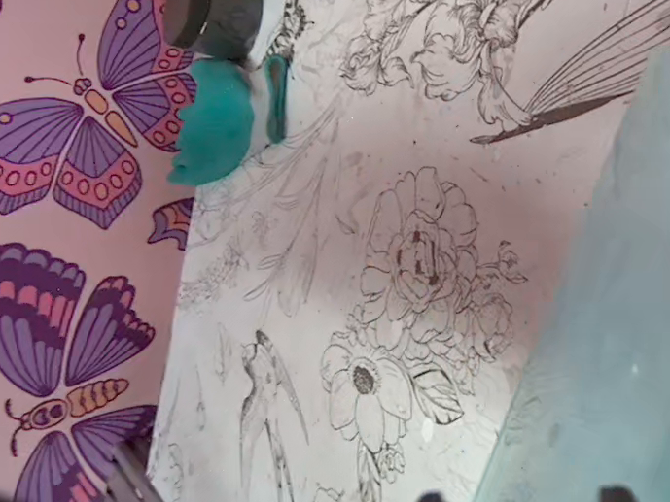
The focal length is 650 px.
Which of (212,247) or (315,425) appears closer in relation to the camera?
(315,425)

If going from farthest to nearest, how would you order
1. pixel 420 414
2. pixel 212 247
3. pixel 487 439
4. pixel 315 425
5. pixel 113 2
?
pixel 113 2 > pixel 212 247 > pixel 315 425 > pixel 420 414 > pixel 487 439

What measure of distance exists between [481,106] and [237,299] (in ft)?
1.022

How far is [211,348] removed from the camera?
0.634 metres

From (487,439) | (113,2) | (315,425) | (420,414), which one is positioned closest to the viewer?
(487,439)

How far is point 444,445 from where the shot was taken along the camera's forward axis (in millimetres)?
359

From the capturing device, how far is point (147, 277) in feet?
2.615

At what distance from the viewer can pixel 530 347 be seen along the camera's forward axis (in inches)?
12.13

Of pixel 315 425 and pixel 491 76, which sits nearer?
pixel 491 76

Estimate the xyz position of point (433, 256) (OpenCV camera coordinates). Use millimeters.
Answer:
(58, 3, 378)

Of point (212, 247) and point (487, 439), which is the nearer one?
point (487, 439)

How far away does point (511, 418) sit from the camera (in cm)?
31.6

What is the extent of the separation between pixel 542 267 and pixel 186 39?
0.414 m

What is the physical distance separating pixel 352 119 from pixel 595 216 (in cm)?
22.6

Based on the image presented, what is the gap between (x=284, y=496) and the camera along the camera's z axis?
503 millimetres

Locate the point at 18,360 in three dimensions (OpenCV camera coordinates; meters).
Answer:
(-0.284, 0.090, 0.759)

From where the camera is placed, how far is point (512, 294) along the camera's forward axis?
1.049 ft

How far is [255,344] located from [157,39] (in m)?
0.356

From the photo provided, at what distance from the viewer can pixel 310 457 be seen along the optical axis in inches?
18.80

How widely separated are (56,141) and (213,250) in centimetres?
20.0

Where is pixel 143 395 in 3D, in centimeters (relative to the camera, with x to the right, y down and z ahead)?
(-19.0, 13.9, 82.1)

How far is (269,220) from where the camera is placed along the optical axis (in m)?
0.560

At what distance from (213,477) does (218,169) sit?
0.793 feet
